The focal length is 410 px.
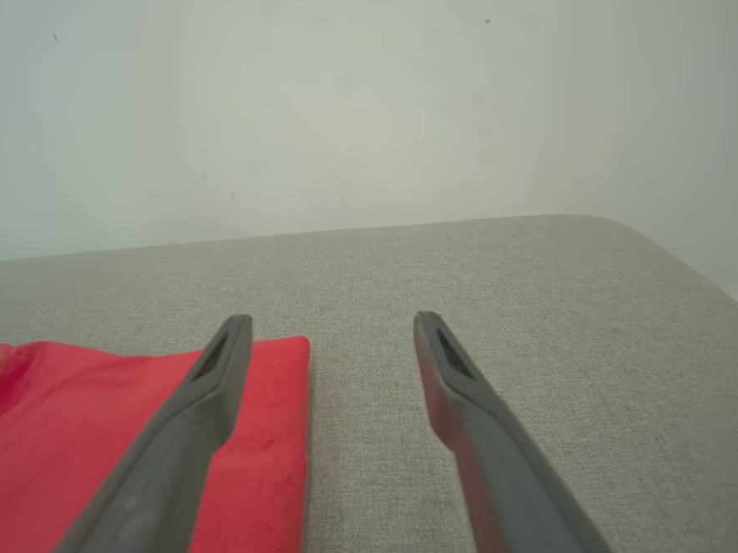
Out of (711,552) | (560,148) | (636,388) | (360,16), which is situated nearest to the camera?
(711,552)

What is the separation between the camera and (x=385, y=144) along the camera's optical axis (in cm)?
61.4

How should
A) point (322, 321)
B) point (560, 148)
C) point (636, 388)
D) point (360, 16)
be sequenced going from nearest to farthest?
1. point (636, 388)
2. point (322, 321)
3. point (360, 16)
4. point (560, 148)

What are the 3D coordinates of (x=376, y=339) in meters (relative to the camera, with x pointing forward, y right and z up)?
(0.288, 0.005, -0.045)

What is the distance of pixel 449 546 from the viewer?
0.174 m

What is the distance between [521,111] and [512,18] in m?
0.113

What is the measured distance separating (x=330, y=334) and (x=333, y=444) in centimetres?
9.3

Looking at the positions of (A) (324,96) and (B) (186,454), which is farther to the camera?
(A) (324,96)

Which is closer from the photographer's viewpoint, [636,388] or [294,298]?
[636,388]

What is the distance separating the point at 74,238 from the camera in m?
0.660

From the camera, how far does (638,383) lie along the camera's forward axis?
0.250 metres

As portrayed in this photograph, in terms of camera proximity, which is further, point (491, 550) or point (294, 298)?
point (294, 298)

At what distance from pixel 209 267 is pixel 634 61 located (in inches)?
23.89

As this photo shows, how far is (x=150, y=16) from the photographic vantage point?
0.532 meters

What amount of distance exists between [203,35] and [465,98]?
1.178 ft

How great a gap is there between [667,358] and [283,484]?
0.256m

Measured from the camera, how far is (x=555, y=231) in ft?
1.544

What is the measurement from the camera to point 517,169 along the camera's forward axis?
2.084ft

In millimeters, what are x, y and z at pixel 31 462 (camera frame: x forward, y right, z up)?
(188, -173, -95)

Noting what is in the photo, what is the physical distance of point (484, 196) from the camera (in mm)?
653

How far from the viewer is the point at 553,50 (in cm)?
56.5

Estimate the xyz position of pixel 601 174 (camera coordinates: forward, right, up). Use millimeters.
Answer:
(642, 349, 153)

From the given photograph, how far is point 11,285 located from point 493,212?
0.638 metres
